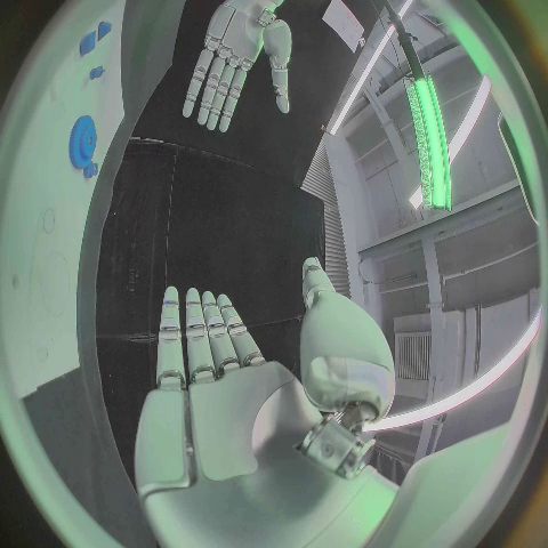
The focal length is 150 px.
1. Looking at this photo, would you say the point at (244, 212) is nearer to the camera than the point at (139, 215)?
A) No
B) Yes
A)
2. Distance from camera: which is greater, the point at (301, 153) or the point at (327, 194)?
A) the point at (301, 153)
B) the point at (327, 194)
B)
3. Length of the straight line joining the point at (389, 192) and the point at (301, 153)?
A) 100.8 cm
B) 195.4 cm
B)
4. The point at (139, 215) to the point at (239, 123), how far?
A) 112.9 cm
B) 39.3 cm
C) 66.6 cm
C)
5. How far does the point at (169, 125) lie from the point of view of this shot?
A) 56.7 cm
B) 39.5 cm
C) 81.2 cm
A)
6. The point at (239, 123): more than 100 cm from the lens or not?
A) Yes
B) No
B)
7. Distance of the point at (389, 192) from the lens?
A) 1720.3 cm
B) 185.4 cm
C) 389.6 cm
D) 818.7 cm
B)
